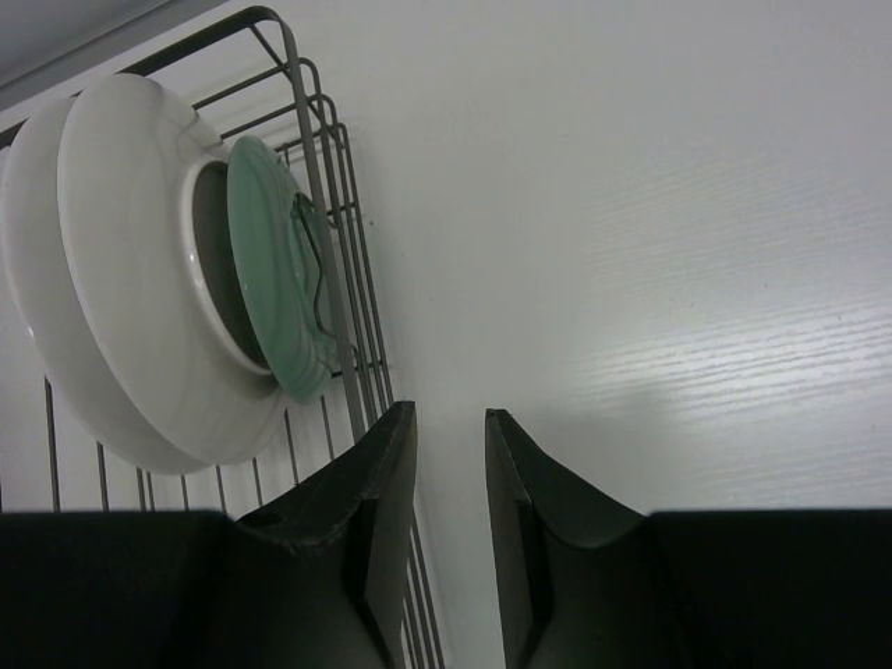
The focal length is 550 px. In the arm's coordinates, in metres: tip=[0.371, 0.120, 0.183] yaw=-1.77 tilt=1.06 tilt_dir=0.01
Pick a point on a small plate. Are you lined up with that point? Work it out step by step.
Small plate: pixel (276, 229)
Where the gripper would land if lowered straight down: (563, 427)
Offset right in the picture ~ -0.118 m
Offset up in the picture ~ 0.098 m
Picture right, in the arm's axes = (cos(yaw), sin(yaw)) = (cos(-1.77), sin(-1.77)) = (-0.198, -0.980)
Picture up, in the arm's axes = (-sin(yaw), cos(yaw)) = (0.980, -0.198)
Move = offset right * picture right + offset up * picture up = -0.118 * (-0.198, -0.980) + 0.098 * (0.980, -0.198) = (0.119, 0.096) m
Target = tip + move = (0.371, 0.120) + (0.119, 0.096) = (0.490, 0.216) m
Length of the move = sqrt(0.119**2 + 0.096**2) = 0.153 m
Lined up (within 0.02 m)? 0.153 >= 0.02, so no
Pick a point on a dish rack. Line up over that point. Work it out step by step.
Dish rack: pixel (423, 640)
Where the gripper would land if lowered straight down: (563, 427)
Offset right in the picture ~ -0.090 m
Offset up in the picture ~ -0.129 m
Picture right, in the arm's axes = (cos(yaw), sin(yaw)) = (cos(-1.77), sin(-1.77)) = (-0.198, -0.980)
Picture up, in the arm's axes = (-sin(yaw), cos(yaw)) = (0.980, -0.198)
Move = offset right * picture right + offset up * picture up = -0.090 * (-0.198, -0.980) + (-0.129) * (0.980, -0.198) = (-0.109, 0.114) m
Target = tip + move = (0.371, 0.120) + (-0.109, 0.114) = (0.262, 0.234) m
Length of the move = sqrt((-0.109)**2 + 0.114**2) = 0.158 m
Lined up before the move (within 0.02 m)? 0.158 >= 0.02, so no
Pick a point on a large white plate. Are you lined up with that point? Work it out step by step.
Large white plate: pixel (134, 145)
Where the gripper would land if lowered straight down: (563, 427)
Offset right in the picture ~ -0.151 m
Offset up in the picture ~ 0.122 m
Picture right, in the arm's axes = (cos(yaw), sin(yaw)) = (cos(-1.77), sin(-1.77)) = (-0.198, -0.980)
Picture up, in the arm's axes = (-sin(yaw), cos(yaw)) = (0.980, -0.198)
Move = offset right * picture right + offset up * picture up = -0.151 * (-0.198, -0.980) + 0.122 * (0.980, -0.198) = (0.149, 0.124) m
Target = tip + move = (0.371, 0.120) + (0.149, 0.124) = (0.520, 0.244) m
Length of the move = sqrt(0.149**2 + 0.124**2) = 0.194 m
Lined up (within 0.02 m)? 0.194 >= 0.02, so no
